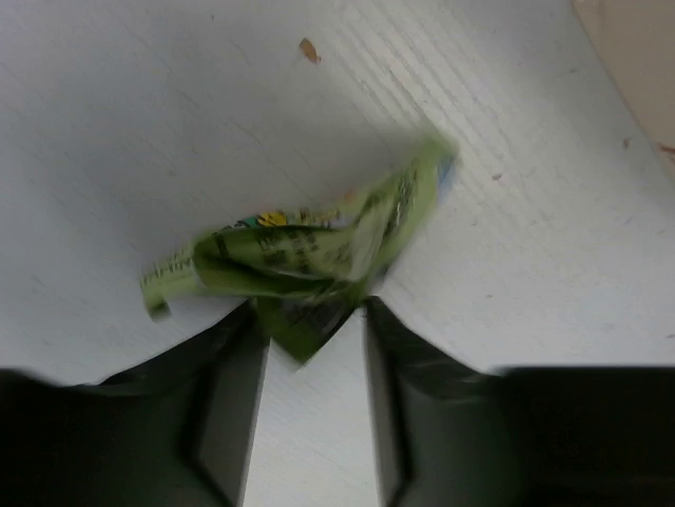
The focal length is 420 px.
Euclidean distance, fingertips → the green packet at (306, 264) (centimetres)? 2.7
